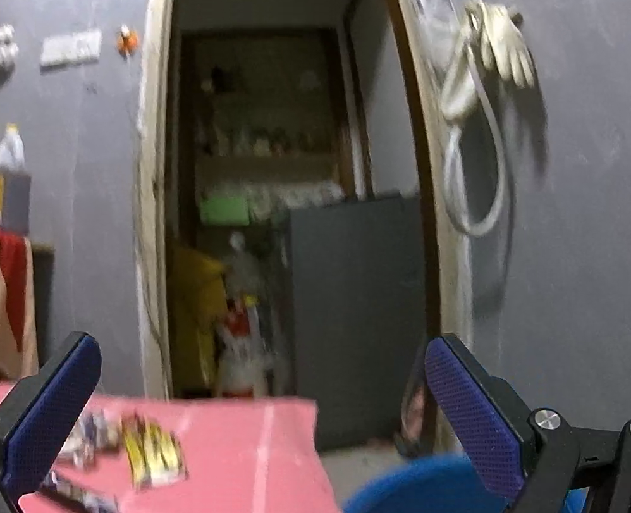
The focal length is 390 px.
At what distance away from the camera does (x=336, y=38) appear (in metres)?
2.12

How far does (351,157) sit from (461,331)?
140.7 cm

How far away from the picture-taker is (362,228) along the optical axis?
125.2cm

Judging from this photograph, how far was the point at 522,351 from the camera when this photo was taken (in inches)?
31.84

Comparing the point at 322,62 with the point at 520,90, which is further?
the point at 322,62

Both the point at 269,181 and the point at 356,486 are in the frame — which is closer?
the point at 356,486

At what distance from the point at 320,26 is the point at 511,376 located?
2.19 meters

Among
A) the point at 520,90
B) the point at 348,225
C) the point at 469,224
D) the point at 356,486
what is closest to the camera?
the point at 520,90

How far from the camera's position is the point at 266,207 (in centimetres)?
207.5

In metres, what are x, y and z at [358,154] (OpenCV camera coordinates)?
(0.244, -0.552, 2.067)

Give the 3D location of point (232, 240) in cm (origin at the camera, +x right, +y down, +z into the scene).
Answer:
(-38.7, -7.6, 179.9)

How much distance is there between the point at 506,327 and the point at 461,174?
1.292 feet

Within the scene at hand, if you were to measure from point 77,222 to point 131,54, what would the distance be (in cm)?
43.4

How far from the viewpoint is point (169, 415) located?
446 mm

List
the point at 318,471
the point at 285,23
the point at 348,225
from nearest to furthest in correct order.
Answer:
1. the point at 318,471
2. the point at 348,225
3. the point at 285,23

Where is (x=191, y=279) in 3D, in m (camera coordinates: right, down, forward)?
(-0.556, 0.111, 1.691)

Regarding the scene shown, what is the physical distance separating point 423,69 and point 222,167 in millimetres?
1394

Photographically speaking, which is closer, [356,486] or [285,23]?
[356,486]

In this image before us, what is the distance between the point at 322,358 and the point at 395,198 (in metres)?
0.58

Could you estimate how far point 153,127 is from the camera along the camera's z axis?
794 mm

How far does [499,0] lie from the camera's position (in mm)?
712

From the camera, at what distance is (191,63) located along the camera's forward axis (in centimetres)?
202.0

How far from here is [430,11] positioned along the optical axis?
862 mm
